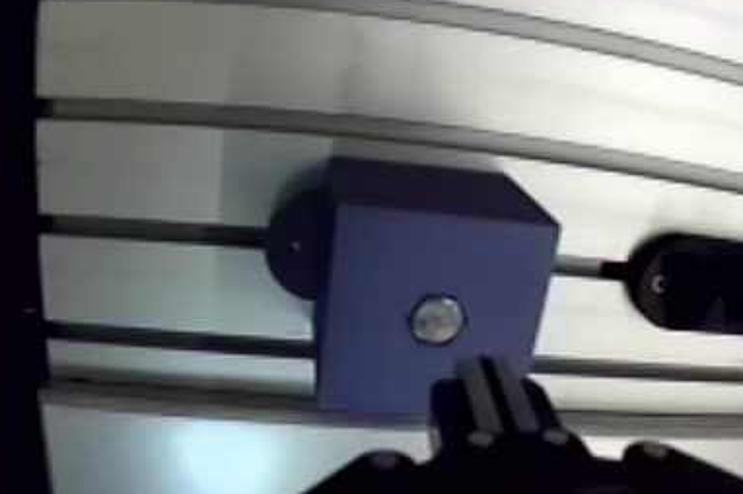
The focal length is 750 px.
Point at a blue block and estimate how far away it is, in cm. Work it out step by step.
Location: (444, 234)
Opposite edges: (326, 282), (542, 304)
Size in pixels = sqrt((542 - 326)^2 + (304 - 282)^2) = 217 px
Actual size: about 7.5 cm
Depth = focal length * actual size / size in pixels = 750 * 7.5 / 217 = 25.9 cm
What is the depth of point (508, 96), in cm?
28.9
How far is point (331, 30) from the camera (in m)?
0.27
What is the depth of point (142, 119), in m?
0.29
